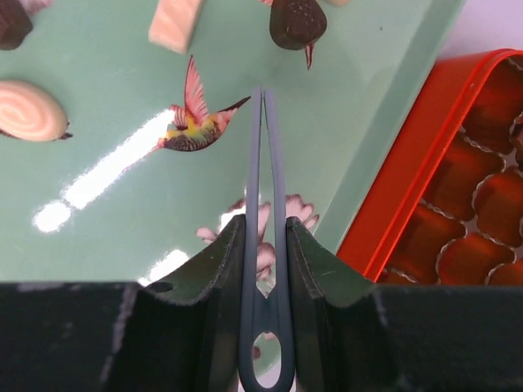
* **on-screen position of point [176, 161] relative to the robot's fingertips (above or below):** Above.
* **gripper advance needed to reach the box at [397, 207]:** 2.3 centimeters.
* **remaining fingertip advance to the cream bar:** 9.0 centimeters.
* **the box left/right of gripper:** Right.
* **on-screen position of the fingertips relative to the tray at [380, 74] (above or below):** Below.
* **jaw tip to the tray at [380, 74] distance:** 12.6 centimeters.
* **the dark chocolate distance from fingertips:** 10.9 centimeters.
